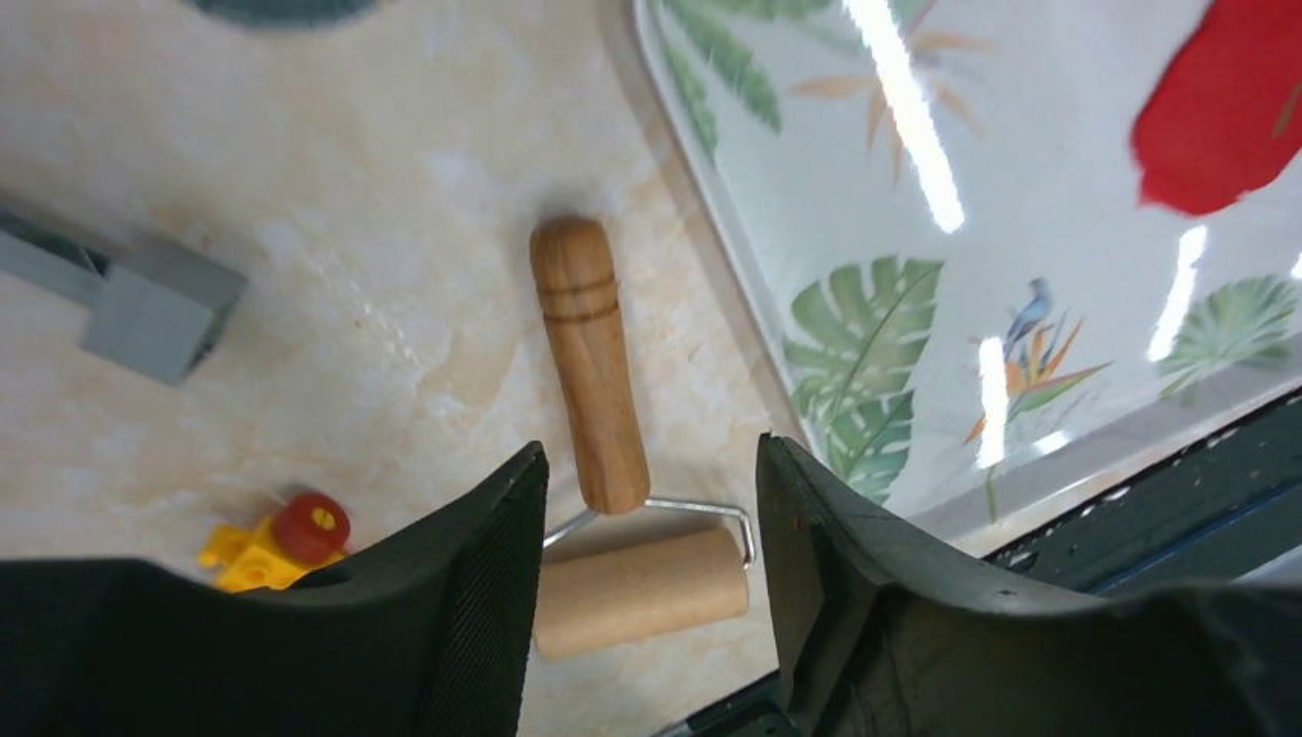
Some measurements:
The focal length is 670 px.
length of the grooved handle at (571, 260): 0.116 meters
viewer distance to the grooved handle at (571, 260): 0.221 meters
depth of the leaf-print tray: 0.288 meters
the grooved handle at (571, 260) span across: 0.025 meters
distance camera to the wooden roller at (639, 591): 0.286 meters
